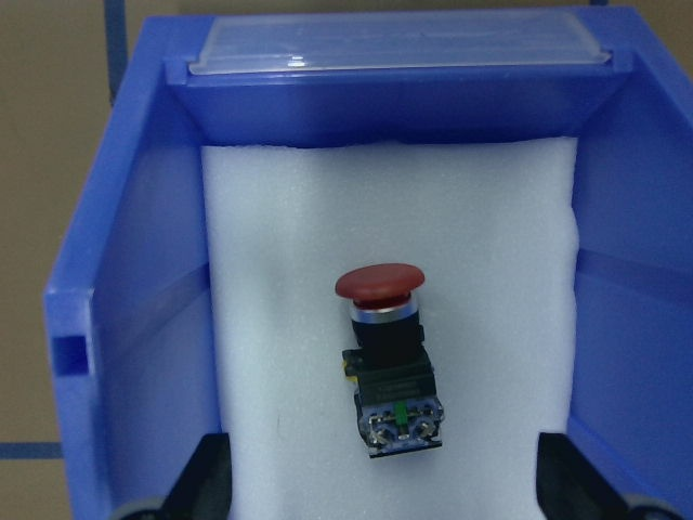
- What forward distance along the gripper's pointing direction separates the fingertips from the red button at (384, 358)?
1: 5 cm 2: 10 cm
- 1
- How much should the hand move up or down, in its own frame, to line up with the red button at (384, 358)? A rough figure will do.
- 1 cm up
